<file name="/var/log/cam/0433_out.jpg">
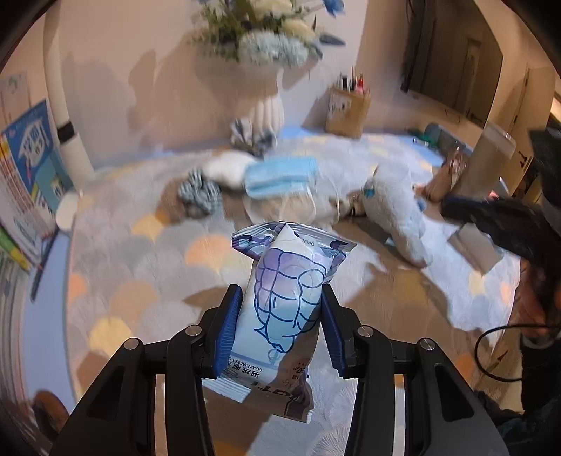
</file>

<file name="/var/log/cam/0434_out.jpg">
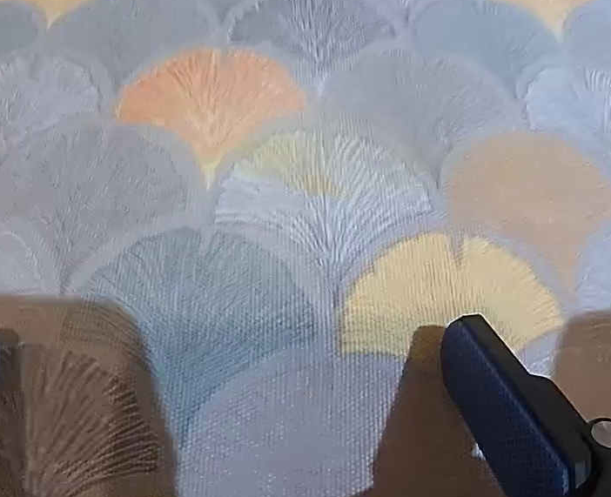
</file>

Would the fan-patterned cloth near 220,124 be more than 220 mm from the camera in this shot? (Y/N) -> N
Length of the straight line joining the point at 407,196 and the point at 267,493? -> About 81 mm
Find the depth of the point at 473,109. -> About 155 mm
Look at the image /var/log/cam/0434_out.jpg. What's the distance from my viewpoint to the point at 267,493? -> About 105 mm
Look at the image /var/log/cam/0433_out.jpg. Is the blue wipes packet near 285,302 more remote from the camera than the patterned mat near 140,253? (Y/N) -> N
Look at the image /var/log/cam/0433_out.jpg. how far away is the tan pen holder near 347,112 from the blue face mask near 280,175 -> About 300 mm
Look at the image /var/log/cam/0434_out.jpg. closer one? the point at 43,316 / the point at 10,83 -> The point at 43,316
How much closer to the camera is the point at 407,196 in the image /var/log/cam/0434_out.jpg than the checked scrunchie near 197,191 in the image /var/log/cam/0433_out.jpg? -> 93 mm
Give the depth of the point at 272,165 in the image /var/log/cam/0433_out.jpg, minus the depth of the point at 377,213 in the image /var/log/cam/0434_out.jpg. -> 111 mm
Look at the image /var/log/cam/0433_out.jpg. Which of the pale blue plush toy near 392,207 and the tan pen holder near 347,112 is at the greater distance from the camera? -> The tan pen holder
